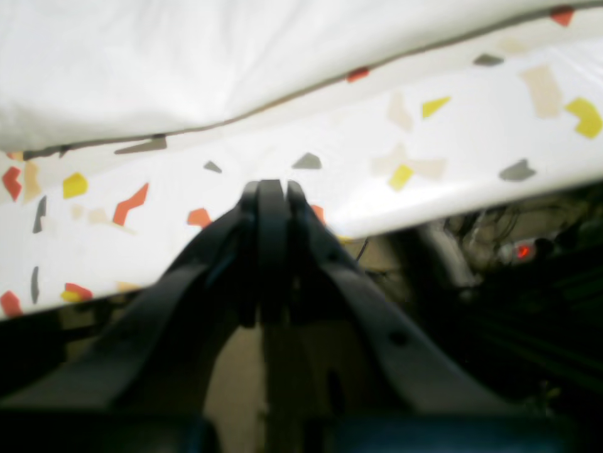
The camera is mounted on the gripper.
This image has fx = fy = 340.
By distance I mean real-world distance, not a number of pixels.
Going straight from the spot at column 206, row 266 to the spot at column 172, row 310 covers 1.5 cm.
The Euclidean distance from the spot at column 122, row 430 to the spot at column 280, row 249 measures 6.5 cm.
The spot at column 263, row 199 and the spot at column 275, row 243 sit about 1.6 cm from each other.
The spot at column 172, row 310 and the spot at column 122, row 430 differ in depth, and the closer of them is the spot at column 122, row 430.
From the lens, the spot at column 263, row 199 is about 10.5 cm away.
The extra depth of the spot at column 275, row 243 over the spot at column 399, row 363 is 3.8 cm.
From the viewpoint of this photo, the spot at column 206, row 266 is 7.8 cm away.
